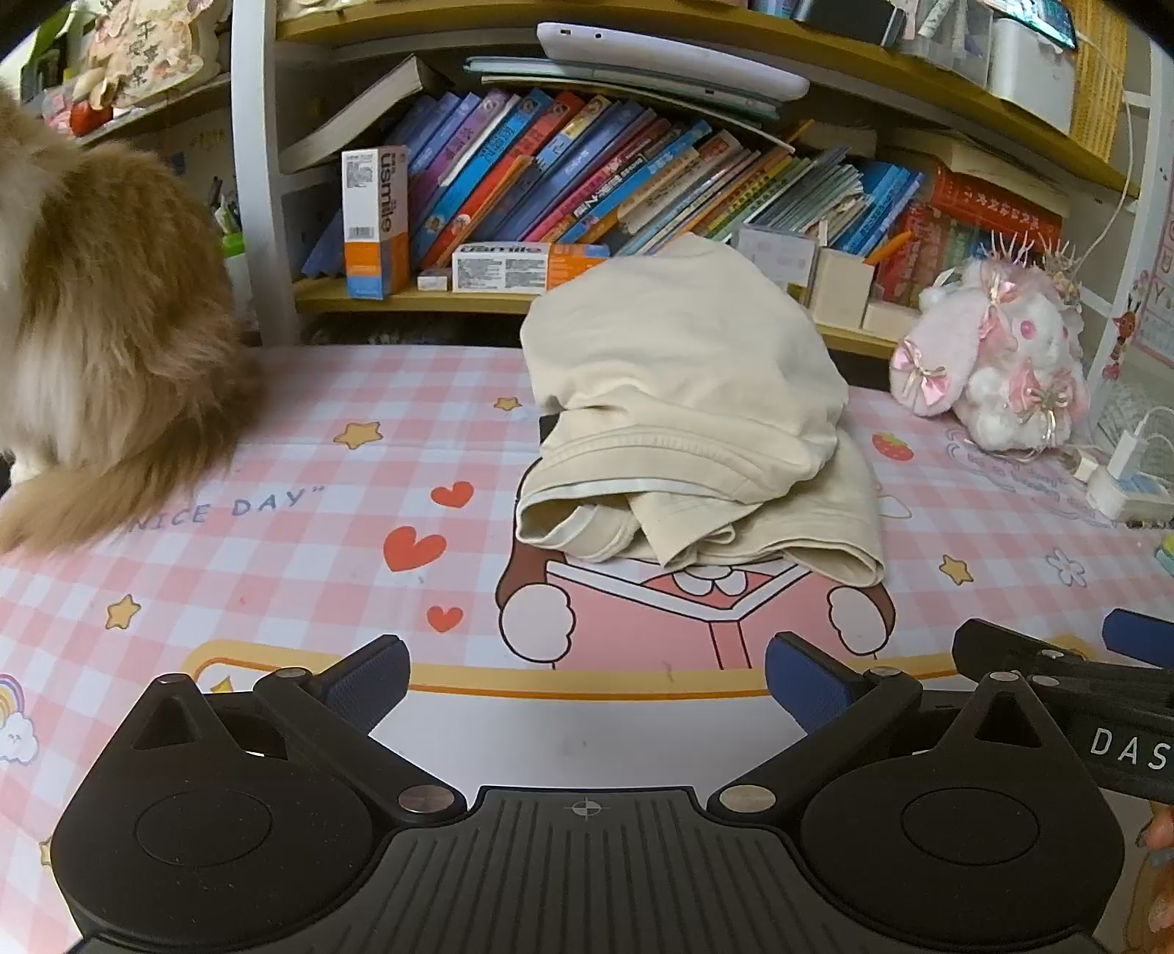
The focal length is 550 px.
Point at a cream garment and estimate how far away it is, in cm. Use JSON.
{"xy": [690, 410], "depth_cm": 27.3}
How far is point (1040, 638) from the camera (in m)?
0.23
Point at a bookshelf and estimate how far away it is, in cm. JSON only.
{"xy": [588, 184], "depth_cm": 44.4}
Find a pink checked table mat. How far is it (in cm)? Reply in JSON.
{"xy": [294, 528], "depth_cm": 27.1}
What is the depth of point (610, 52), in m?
0.30
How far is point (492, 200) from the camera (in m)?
0.45
